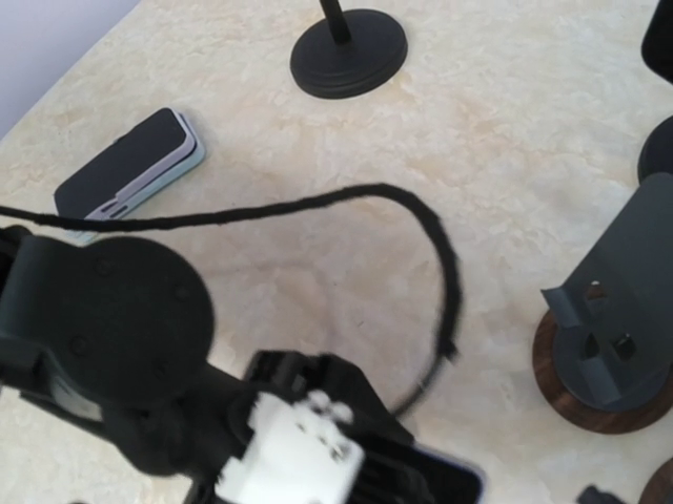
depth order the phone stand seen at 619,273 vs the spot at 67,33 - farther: The spot at 67,33.
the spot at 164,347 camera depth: 16 centimeters.
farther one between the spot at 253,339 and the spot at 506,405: The spot at 253,339.
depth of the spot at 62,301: 15 centimeters.
